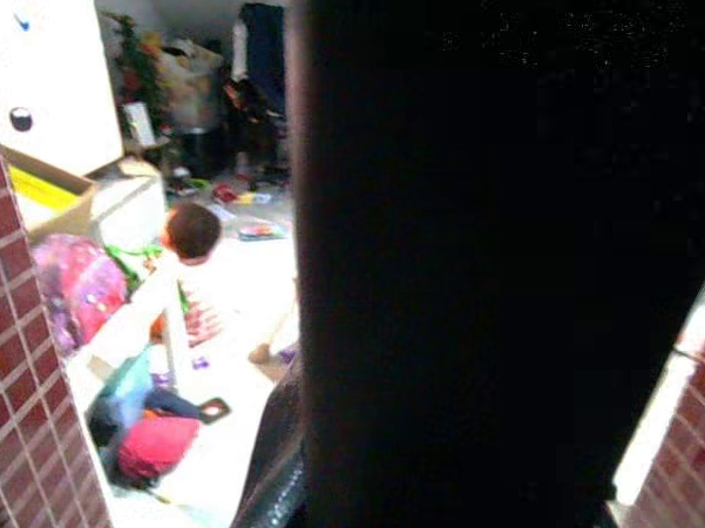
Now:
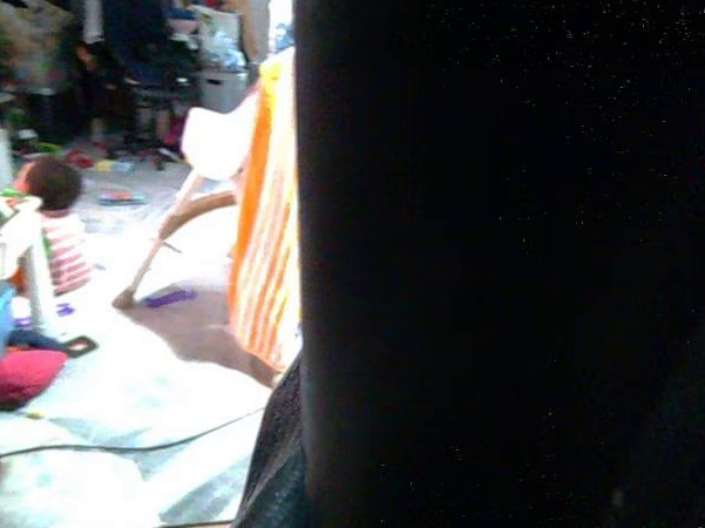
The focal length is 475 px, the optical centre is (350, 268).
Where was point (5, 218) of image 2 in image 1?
[139, 282]
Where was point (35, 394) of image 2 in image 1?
[166, 472]
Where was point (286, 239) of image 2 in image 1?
hidden
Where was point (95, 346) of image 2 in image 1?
[228, 411]
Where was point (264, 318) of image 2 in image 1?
hidden
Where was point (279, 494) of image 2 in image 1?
on the gripper
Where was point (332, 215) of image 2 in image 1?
moved
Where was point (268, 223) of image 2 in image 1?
hidden
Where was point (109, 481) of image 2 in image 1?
out of view
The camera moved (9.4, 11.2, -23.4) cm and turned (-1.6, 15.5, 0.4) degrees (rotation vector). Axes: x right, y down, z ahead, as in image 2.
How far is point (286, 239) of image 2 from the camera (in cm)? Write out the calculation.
Match in image 1: hidden, so can't triangulate
Estimated depth ≈ 116.9 cm
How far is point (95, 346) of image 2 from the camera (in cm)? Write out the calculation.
Match in image 1: (228, 411)
Lens distortion: small
Corrected for the turn = (228, 411) rotated by (1.6, -15.5, -0.4) degrees = (80, 414)
Disparity in y = 414 − 346 = 68 px
Pixels from centre = 414 − 268 = 146 px
Depth = (focal length × move down − pixels from centre × move ahead) / disparity = (475 × 11.2 − 146 × (-23.4)) / 68 = (5320 − (-3416.4)) / 68 = 8736.4 / 68 = 128.5 cm
